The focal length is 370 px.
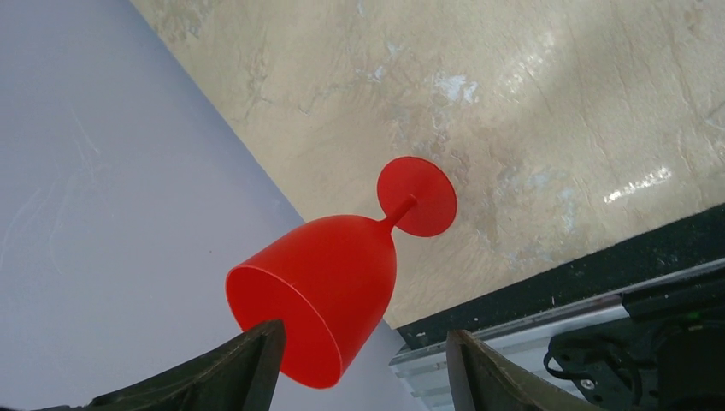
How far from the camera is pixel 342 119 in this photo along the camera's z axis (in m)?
0.320

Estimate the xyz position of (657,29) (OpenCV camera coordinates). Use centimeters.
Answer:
(14.5, -8.8, 18.2)

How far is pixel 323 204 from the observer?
0.401m

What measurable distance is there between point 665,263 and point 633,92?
0.111 m

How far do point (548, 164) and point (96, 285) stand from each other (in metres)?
0.357

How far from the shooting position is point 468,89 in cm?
24.9

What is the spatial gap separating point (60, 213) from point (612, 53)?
40.5 centimetres

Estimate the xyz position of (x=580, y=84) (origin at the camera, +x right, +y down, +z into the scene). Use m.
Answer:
(0.124, -0.071, 0.212)

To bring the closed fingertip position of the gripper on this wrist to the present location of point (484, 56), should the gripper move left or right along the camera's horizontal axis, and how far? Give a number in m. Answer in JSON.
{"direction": "right", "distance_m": 0.081}

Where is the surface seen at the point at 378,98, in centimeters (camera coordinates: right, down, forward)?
(0.9, -8.5, 28.9)

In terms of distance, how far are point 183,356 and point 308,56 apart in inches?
10.61

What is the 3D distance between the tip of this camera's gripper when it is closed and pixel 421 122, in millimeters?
168

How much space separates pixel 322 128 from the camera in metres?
0.338

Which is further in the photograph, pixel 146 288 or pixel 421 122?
pixel 146 288

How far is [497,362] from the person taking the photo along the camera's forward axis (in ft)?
0.259

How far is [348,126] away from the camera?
1.058 feet

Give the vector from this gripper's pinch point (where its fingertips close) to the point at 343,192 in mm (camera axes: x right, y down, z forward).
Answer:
(-17, -39, 226)

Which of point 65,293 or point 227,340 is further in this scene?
point 65,293

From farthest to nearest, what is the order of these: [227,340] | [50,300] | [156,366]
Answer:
[50,300]
[227,340]
[156,366]

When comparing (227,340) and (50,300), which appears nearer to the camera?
(227,340)

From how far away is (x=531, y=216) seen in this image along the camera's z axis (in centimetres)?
27.8

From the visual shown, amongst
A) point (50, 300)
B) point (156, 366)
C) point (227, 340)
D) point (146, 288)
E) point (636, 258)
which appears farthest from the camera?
point (146, 288)

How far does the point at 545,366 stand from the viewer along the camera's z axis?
56 mm

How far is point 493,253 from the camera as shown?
316 millimetres

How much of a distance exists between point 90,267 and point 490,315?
329 mm

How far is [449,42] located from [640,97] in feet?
0.374

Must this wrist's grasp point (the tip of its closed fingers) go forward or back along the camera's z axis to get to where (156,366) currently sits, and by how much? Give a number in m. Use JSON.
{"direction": "back", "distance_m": 0.078}
